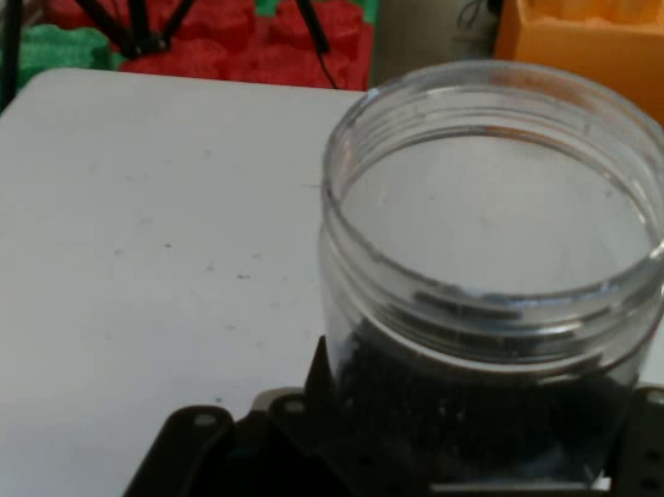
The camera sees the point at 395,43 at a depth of 204.6 cm.
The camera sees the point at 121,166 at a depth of 61.4 cm.
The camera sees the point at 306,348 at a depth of 46.6 cm.
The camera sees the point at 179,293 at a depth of 50.0 cm.
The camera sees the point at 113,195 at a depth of 58.1 cm.
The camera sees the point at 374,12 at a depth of 109.4 cm.
